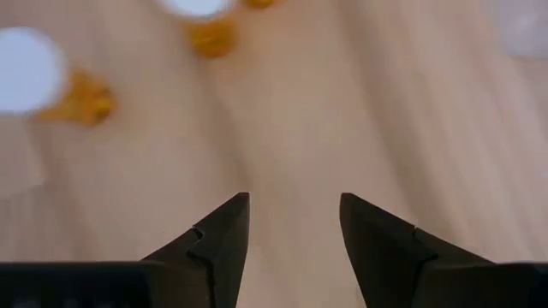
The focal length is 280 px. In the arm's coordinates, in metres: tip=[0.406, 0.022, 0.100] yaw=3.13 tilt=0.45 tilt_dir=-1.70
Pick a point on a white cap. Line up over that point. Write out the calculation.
White cap: pixel (32, 62)
Where the gripper would land: (280, 191)
Gap right in the image ≈ -0.136 m
Gap up in the image ≈ 0.070 m
Image right, in the arm's axes = (cos(yaw), sin(yaw)) = (cos(3.13), sin(3.13)) = (-1.000, 0.012)
Image up, in the arm's axes = (-sin(yaw), cos(yaw)) = (-0.012, -1.000)
Move = gap right × image right + gap up × image up = -0.136 × (-1.000, 0.012) + 0.070 × (-0.012, -1.000) = (0.135, -0.072) m
Goal = tip + move = (0.406, 0.022) + (0.135, -0.072) = (0.541, -0.050) m
Length of the move = √(0.135² + (-0.072)²) = 0.153 m
Lined up to begin with (within 0.02 m)? 0.153 ≥ 0.02, so no
